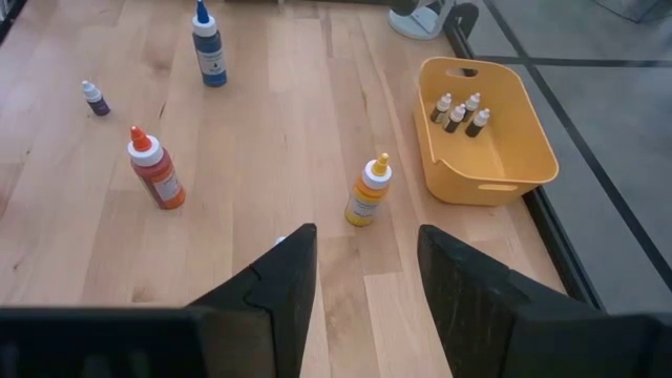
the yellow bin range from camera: 47.8 cm.
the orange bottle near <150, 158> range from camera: 31.4 cm.
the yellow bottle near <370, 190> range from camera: 34.3 cm.
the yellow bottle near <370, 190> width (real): 3.0 cm.
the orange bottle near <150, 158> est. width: 3.4 cm.
